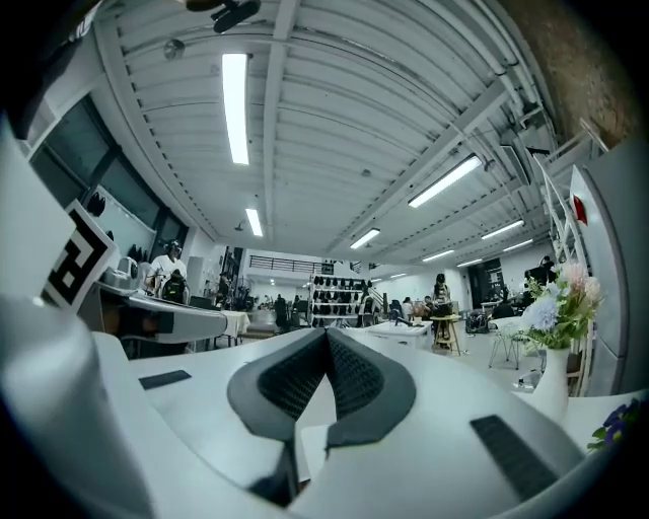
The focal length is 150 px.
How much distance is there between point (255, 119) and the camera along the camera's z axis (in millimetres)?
1295

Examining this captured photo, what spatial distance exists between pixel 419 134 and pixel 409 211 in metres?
1.747

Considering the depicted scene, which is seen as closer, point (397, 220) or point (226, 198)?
point (226, 198)

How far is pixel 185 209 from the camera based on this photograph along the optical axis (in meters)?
2.501

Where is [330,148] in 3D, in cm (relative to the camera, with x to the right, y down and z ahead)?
(4.5, -134.2, 172.7)

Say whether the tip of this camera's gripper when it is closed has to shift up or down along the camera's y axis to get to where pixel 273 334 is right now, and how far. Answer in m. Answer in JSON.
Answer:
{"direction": "down", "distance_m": 2.088}

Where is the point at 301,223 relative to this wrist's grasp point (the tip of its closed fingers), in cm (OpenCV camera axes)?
(-59.6, -80.8, 357.6)

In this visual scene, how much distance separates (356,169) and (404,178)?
0.720 meters

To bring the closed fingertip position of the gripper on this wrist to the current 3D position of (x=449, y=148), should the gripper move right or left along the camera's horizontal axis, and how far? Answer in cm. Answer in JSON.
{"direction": "right", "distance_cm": 144.5}

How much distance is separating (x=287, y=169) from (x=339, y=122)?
3.344 feet

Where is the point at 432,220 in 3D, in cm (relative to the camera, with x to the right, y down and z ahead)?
(249.9, -80.2, 317.9)

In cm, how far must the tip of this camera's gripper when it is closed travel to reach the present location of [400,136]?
217.8

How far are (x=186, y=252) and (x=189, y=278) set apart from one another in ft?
2.068

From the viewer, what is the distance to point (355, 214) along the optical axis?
323.6cm

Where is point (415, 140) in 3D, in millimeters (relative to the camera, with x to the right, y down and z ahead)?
(1085, -1396, 1475)

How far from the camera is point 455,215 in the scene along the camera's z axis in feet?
9.096

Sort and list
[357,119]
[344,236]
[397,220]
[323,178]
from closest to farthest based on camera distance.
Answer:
[357,119]
[323,178]
[397,220]
[344,236]

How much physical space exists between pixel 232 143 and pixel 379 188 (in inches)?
86.00

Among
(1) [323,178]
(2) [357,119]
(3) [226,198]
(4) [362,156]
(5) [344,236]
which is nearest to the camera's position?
(2) [357,119]

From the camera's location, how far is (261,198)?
107.84 inches

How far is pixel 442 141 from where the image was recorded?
1.310 m

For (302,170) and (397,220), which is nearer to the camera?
(302,170)

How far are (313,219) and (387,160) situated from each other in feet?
6.750

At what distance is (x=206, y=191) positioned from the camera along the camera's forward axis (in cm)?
239.4

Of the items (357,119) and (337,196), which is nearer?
(357,119)

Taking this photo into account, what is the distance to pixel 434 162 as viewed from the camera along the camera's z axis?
1545 mm

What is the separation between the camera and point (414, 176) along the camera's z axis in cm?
184.1
